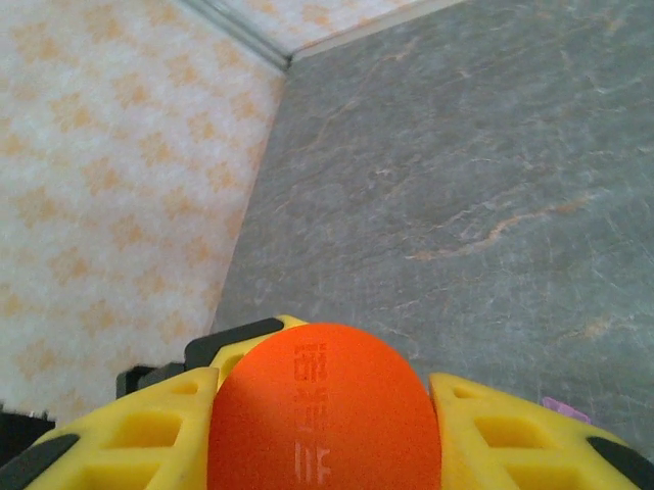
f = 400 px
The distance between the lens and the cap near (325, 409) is 0.074 m.
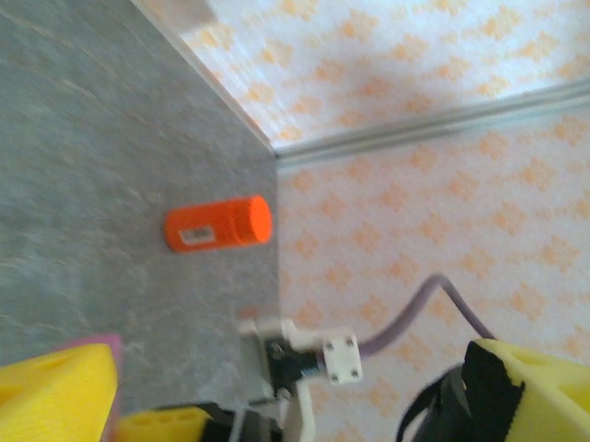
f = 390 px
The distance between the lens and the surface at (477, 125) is 0.719 m.
